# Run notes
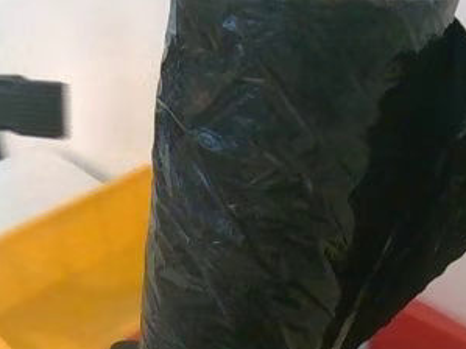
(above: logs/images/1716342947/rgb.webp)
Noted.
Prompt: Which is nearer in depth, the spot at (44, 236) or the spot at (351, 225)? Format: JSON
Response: {"estimate": "spot at (351, 225)"}

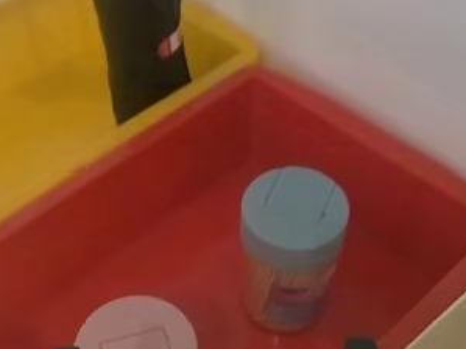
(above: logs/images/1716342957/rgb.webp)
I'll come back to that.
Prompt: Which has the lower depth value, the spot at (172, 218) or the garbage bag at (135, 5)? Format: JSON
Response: {"estimate": "garbage bag at (135, 5)"}

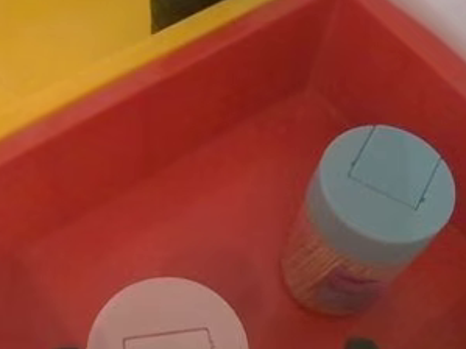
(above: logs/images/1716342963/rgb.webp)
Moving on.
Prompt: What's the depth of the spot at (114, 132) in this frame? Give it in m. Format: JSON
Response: {"estimate_m": 0.257}

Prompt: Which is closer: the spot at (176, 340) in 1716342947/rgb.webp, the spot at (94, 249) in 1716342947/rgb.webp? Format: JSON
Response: {"estimate": "spot at (176, 340) in 1716342947/rgb.webp"}

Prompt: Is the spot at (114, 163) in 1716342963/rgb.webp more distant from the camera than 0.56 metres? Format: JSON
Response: {"estimate": false}

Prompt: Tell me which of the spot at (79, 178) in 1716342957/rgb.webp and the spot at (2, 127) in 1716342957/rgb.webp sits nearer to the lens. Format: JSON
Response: {"estimate": "spot at (79, 178) in 1716342957/rgb.webp"}

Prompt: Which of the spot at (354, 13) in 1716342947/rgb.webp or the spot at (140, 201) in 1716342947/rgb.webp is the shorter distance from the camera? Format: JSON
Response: {"estimate": "spot at (354, 13) in 1716342947/rgb.webp"}

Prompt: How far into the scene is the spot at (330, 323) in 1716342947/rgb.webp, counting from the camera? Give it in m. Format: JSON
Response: {"estimate_m": 0.093}

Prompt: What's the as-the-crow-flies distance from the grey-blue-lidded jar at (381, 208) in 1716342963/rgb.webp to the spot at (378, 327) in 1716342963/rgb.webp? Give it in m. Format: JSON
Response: {"estimate_m": 0.084}

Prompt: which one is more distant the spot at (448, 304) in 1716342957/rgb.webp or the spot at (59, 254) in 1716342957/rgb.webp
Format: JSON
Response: {"estimate": "spot at (59, 254) in 1716342957/rgb.webp"}

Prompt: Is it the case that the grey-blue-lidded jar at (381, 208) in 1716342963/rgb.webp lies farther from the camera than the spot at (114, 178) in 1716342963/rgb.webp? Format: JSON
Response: {"estimate": false}

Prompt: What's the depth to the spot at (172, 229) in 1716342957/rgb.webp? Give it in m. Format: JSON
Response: {"estimate_m": 0.371}

